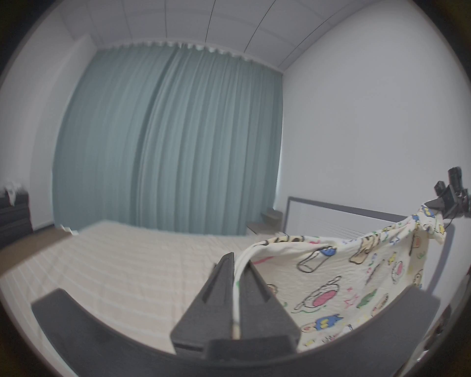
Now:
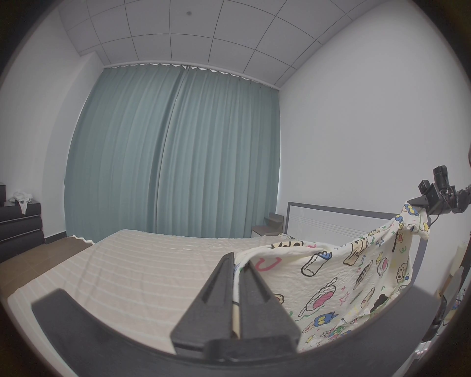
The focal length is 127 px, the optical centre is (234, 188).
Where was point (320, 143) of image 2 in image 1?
[329, 130]
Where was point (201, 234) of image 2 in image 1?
[188, 228]
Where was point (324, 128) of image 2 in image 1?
[334, 113]
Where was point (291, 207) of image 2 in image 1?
[292, 202]
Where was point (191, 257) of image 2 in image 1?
[167, 258]
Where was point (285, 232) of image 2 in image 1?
[283, 230]
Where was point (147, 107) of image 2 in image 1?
[136, 89]
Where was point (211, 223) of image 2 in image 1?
[200, 217]
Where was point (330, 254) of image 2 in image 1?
moved
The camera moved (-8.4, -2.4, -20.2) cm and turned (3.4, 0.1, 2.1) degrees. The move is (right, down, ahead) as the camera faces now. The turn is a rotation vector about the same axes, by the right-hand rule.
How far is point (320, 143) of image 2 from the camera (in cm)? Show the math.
In image 1: (329, 130)
Lens distortion: too large to triangulate
Estimated depth: about 115.8 cm
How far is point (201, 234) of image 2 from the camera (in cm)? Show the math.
In image 1: (188, 228)
Lens distortion: small
With the camera's turn undone = (188, 228) rotated by (-3.4, -0.1, -2.1) degrees = (188, 238)
Disparity in x = 188 - 201 = -13 px
Pixels from centre = 188 - 234 = -46 px
Depth = (focal length * move right - pixels from centre * move ahead) / disparity = (127 * (-8.4) - (-46) * (-20.2)) / (-13) = (-1066.8 - 929.2) / (-13) = -1996 / (-13) = 153.5 cm
